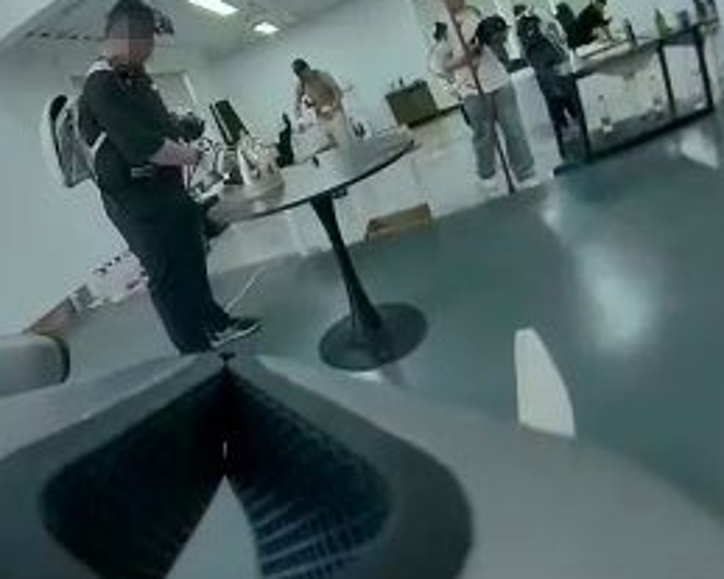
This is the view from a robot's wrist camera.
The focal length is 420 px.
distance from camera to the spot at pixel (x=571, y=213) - 2036 mm
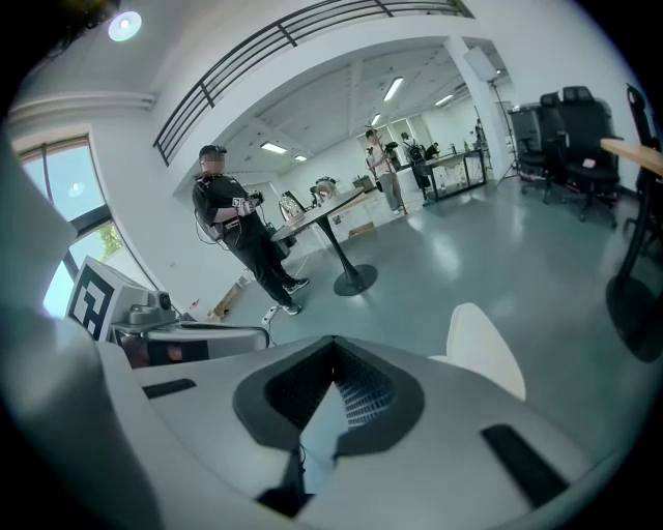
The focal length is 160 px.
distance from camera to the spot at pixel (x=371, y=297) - 1141 mm
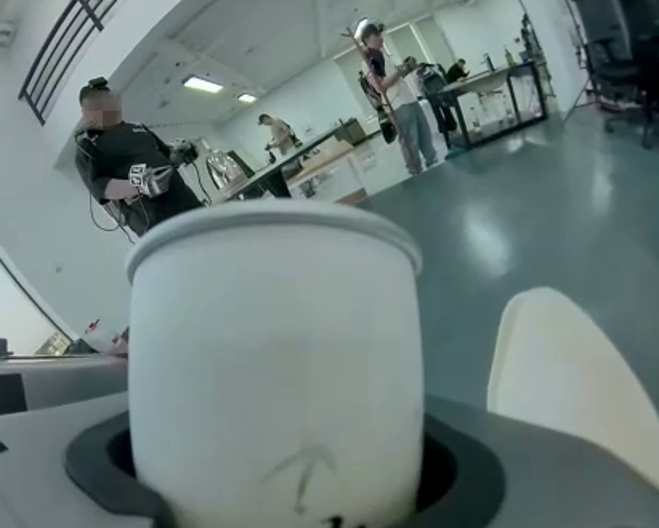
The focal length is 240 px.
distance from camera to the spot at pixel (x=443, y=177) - 1758 mm
